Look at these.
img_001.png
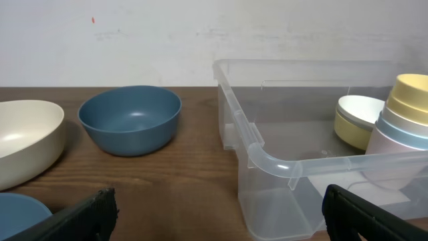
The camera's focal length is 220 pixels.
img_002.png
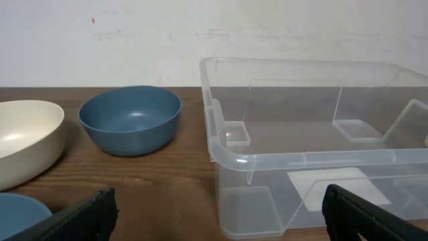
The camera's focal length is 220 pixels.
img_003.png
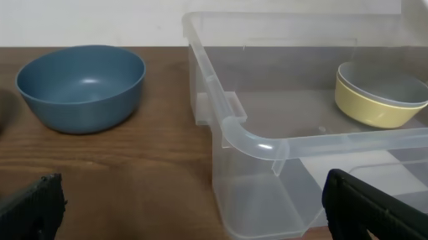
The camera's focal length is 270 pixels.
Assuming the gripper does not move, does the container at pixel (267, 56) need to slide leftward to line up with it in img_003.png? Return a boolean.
true
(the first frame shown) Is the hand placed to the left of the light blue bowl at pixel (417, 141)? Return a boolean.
true
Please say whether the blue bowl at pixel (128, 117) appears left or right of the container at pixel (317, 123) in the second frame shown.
left
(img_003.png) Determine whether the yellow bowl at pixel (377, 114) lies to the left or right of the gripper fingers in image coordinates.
right
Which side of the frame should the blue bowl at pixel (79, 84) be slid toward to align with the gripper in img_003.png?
right
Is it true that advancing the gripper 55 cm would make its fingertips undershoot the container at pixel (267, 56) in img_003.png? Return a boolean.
false
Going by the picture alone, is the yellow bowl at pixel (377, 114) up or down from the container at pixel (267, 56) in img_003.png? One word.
down
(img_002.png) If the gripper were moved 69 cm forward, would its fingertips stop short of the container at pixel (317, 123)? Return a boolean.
false
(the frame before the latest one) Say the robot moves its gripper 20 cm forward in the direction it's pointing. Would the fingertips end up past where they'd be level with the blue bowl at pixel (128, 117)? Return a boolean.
false
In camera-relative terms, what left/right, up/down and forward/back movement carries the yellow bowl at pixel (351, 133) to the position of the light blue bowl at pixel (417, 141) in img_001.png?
right: 0.2 cm; down: 0.2 cm; back: 12.1 cm
